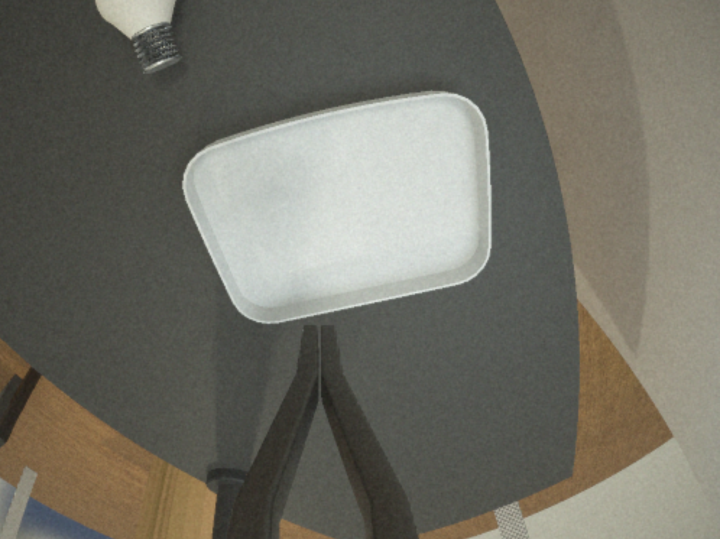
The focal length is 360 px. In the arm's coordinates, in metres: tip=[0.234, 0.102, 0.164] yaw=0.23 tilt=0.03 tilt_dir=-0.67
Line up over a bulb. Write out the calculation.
Bulb: at (142, 5)
Going straight down, the gripper lands at: (315, 224)
Error right in the image ≈ -0.096 m
Error up in the image ≈ 0.164 m
Image right, in the arm's axes = (cos(yaw), sin(yaw)) = (cos(0.23), sin(0.23)) = (0.974, 0.228)
Image up, in the arm's axes = (-sin(yaw), cos(yaw)) = (-0.228, 0.974)
Move = error right · image right + error up · image up = -0.096 · (0.974, 0.228) + 0.164 · (-0.228, 0.974) = (-0.131, 0.138) m
Goal = tip + move = (0.234, 0.102) + (-0.131, 0.138) = (0.103, 0.240) m
Distance to move = √((-0.131)² + 0.138²) = 0.190 m
Lined up to begin with (within 0.02 m)? 0.190 ≥ 0.02, so no
